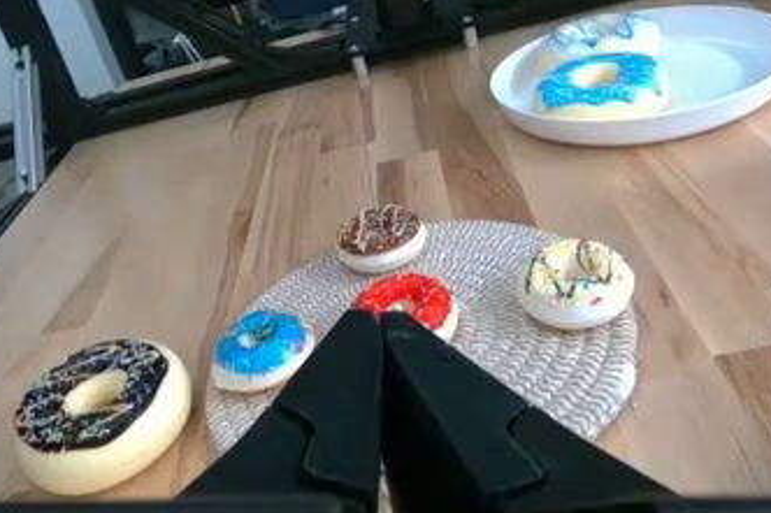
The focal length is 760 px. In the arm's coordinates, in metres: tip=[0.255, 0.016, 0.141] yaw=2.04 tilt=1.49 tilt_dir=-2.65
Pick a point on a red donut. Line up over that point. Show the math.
Red donut: at (416, 293)
Going straight down, the gripper lands: below the image
Offset right in the image ≈ 0.002 m
Offset up in the image ≈ 0.198 m
Image right, in the arm's axes = (cos(yaw), sin(yaw)) = (cos(2.04), sin(2.04)) = (-0.452, 0.892)
Image up, in the arm's axes = (-sin(yaw), cos(yaw)) = (-0.892, -0.452)
Move = offset right × image right + offset up × image up = 0.002 × (-0.452, 0.892) + 0.198 × (-0.892, -0.452) = (-0.178, -0.088) m
New position = tip + move = (0.255, 0.016) + (-0.178, -0.088) = (0.077, -0.072) m
Distance to move = √((-0.178)² + (-0.088)²) = 0.199 m
Lined up before moving (within 0.02 m)? 0.199 ≥ 0.02, so no
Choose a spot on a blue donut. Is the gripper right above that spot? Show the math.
Blue donut: at (560, 91)
Going straight down, the gripper lands: below the image
Offset right in the image ≈ 0.119 m
Offset up in the image ≈ 0.372 m
Image right, in the arm's axes = (cos(yaw), sin(yaw)) = (cos(2.04), sin(2.04)) = (-0.452, 0.892)
Image up, in the arm's axes = (-sin(yaw), cos(yaw)) = (-0.892, -0.452)
Move = offset right × image right + offset up × image up = 0.119 × (-0.452, 0.892) + 0.372 × (-0.892, -0.452) = (-0.386, -0.062) m
New position = tip + move = (0.255, 0.016) + (-0.386, -0.062) = (-0.131, -0.046) m
Distance to move = √((-0.386)² + (-0.062)²) = 0.391 m
Lined up (within 0.02 m)? 0.391 ≥ 0.02, so no
